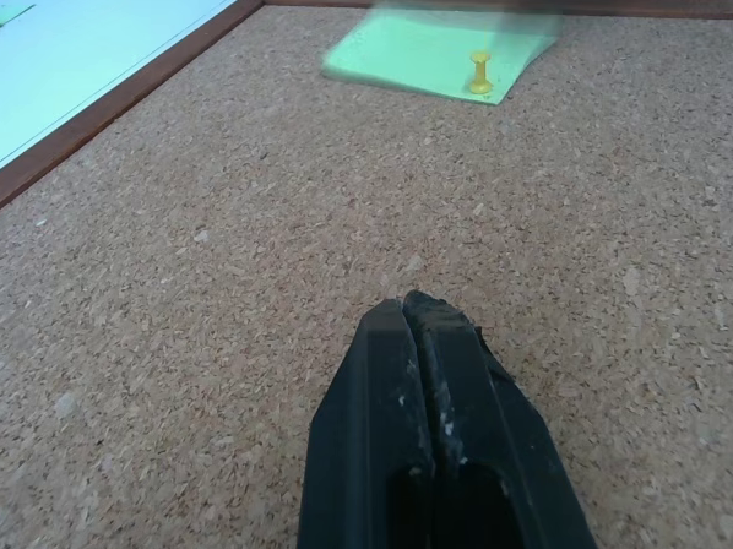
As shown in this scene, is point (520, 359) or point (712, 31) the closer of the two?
point (520, 359)

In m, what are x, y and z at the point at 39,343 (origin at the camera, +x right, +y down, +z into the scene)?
(-0.083, 0.018, 0.120)

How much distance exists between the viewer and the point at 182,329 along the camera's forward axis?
11.7cm

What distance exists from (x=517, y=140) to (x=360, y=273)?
0.069 metres

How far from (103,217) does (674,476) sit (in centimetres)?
16.1

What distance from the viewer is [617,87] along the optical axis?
0.159m

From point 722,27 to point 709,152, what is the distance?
81mm

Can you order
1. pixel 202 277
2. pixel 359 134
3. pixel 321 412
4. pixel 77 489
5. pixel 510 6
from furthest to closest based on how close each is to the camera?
pixel 510 6 > pixel 359 134 > pixel 202 277 > pixel 77 489 > pixel 321 412

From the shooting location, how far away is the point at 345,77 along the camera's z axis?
0.188 meters

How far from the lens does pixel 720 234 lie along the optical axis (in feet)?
0.372

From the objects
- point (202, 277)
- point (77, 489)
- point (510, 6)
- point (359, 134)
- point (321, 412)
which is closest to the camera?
point (321, 412)

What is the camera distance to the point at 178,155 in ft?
0.551

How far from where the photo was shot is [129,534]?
0.088m

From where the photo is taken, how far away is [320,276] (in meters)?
0.122

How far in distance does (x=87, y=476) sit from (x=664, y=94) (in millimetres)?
191

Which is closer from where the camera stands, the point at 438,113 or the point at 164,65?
the point at 438,113

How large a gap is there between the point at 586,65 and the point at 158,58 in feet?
0.609

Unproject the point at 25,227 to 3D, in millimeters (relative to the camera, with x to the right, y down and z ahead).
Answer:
(-110, -15, 153)

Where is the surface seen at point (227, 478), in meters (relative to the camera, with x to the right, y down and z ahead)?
(-0.027, 0.039, 0.092)

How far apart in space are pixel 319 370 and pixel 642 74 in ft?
0.493

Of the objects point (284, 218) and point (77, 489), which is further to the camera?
point (284, 218)

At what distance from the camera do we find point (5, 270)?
141 mm

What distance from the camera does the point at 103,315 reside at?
0.123 m
